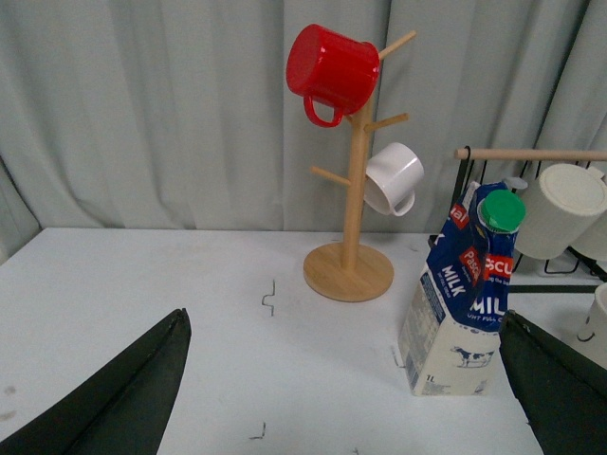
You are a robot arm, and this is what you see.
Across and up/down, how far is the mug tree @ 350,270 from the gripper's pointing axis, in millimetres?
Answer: 56 millimetres to the right / 232 millimetres down
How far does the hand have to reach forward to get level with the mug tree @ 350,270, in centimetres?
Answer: approx. 34.3 centimetres
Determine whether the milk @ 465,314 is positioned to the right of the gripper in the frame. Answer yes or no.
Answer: yes
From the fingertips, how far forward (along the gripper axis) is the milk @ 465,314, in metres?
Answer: approx. 0.143 metres
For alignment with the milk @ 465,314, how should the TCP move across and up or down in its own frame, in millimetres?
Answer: 116 millimetres to the right / 130 millimetres down
